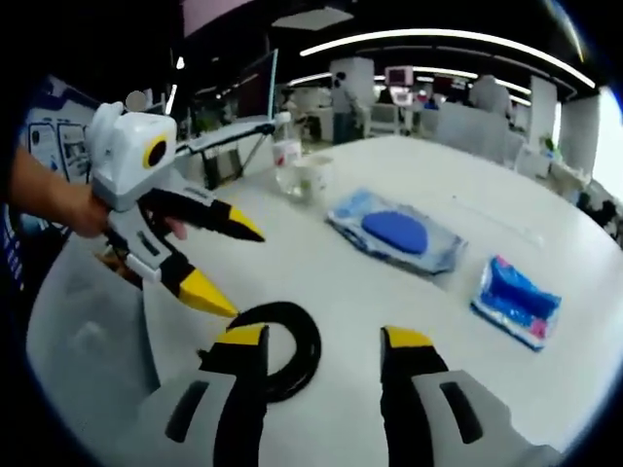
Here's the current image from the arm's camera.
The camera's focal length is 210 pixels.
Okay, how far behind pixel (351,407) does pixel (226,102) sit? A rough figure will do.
Roughly 393 centimetres farther from the camera.
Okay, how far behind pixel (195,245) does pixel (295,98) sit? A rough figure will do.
Roughly 377 centimetres farther from the camera.
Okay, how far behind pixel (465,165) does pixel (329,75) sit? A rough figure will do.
Roughly 360 centimetres farther from the camera.
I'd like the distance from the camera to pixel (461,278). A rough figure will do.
22 centimetres.
